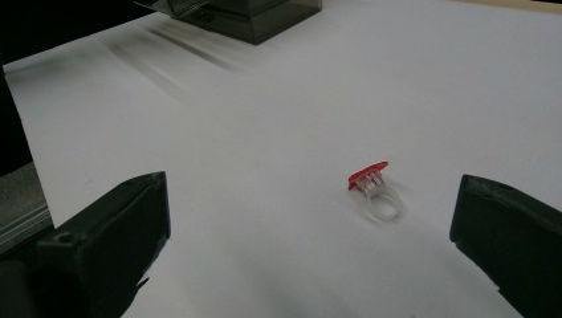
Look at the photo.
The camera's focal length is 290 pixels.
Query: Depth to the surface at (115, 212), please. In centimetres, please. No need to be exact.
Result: I'd estimate 7 centimetres.
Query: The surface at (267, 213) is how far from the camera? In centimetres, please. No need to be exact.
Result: Around 19 centimetres.
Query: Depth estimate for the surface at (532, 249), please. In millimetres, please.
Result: Roughly 63 millimetres from the viewpoint.
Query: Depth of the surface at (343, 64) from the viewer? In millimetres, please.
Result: About 298 millimetres.
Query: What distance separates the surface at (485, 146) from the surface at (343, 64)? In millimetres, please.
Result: 156 millimetres
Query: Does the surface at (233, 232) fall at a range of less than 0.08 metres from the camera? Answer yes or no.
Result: no
